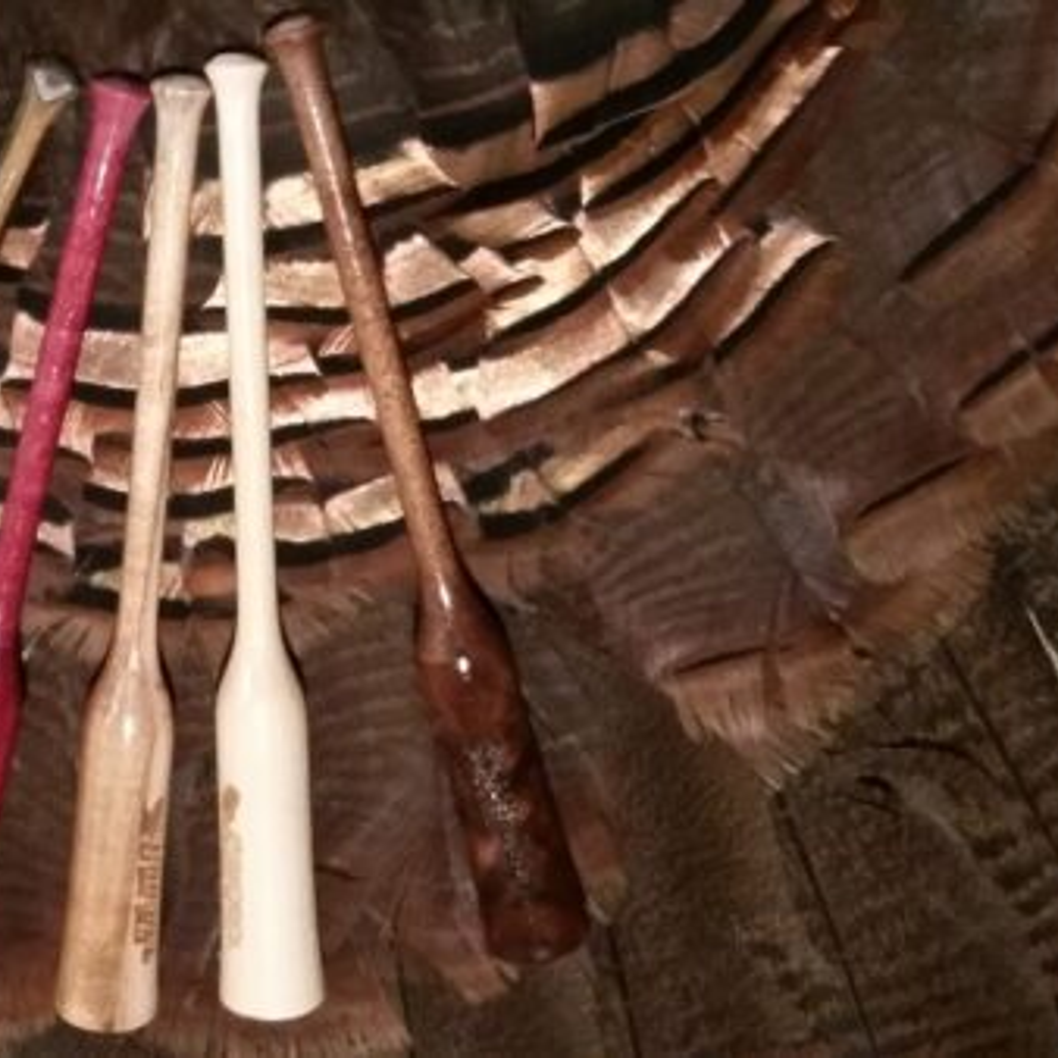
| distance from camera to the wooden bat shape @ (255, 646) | 59 cm |
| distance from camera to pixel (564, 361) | 60 cm |
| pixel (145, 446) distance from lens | 59 cm |
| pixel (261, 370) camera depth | 59 cm |
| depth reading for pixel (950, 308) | 59 cm |
